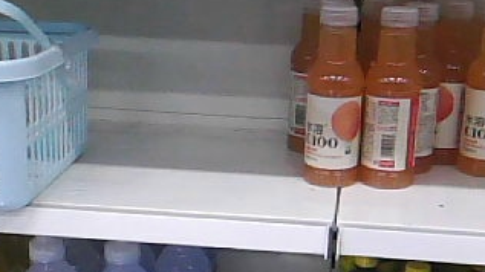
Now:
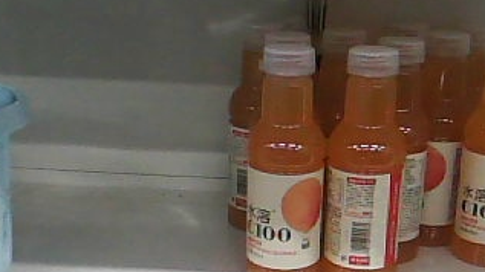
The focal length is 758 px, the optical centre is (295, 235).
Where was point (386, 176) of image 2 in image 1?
[407, 100]
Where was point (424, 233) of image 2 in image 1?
[436, 153]
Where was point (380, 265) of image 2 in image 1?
[402, 167]
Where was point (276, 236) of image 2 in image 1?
[327, 143]
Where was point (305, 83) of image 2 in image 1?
[350, 32]
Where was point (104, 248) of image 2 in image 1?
[198, 160]
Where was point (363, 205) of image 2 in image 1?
[390, 122]
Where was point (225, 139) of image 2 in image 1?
[285, 88]
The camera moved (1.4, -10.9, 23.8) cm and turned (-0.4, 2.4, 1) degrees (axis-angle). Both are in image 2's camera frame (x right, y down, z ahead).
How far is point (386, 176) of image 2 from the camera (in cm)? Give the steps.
In image 1: (407, 100)
Lens distortion: small
Without the rotation = (407, 100) rotated by (0.4, -2.4, -1) degrees = (372, 94)
Shift in y = 94 − 176 = -82 px
Pixels from centre = 94 − 235 = -141 px
Depth = (focal length × move down − pixels from centre × move ahead) / shift = (758 × (-10.9) − (-141) × 23.8) / (-82) = (-8262.2 − (-3355.8)) / (-82) = -4906.4 / (-82) = 59.8 cm
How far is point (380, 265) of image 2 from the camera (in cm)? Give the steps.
In image 1: (402, 167)
Lens distortion: small
Without the rotation = (402, 167) rotated by (0.4, -2.4, -1) degrees = (369, 160)
Shift in y = 160 − 265 = -105 px
Pixels from centre = 160 − 235 = -75 px
Depth = (focal length × move down − pixels from centre × move ahead) / shift = (758 × (-10.9) − (-75) × 23.8) / (-105) = (-8262.2 − (-1785)) / (-105) = -6477.2 / (-105) = 61.7 cm
